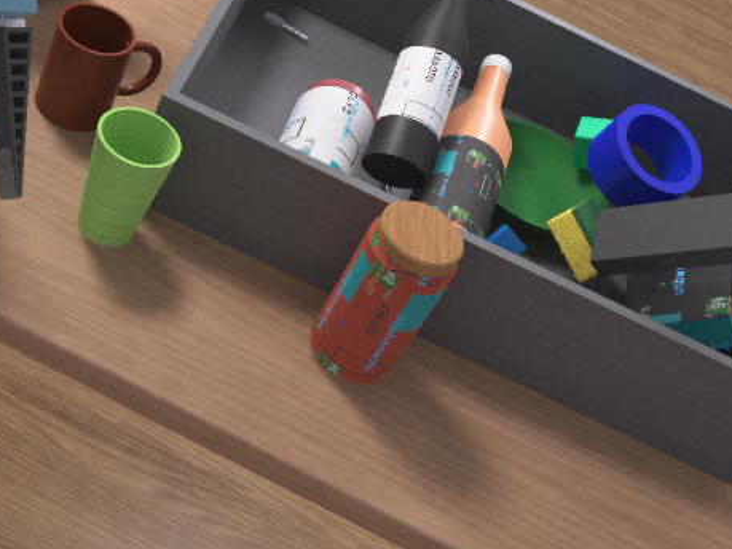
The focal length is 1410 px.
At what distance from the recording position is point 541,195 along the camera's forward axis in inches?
57.31

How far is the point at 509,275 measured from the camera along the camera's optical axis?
1187 millimetres

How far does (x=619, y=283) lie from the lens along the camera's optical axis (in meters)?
1.415

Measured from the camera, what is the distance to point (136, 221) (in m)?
1.160

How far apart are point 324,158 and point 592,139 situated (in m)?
0.315

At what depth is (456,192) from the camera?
125.9 cm

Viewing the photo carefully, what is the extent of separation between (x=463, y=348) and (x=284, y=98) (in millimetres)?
329

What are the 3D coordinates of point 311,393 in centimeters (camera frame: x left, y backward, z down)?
(4.4, -115.6, 9.7)

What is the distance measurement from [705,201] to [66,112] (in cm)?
56.3

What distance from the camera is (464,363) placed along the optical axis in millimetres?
1254

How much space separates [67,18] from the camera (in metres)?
1.228

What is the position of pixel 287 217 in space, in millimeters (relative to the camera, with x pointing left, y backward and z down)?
(66, -1198, -48)

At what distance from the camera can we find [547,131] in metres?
1.485

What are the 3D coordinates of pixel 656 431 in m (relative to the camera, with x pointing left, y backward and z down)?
(-0.255, -1.264, 0.138)

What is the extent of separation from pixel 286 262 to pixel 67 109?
0.237 meters

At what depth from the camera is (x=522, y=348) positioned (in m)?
1.236
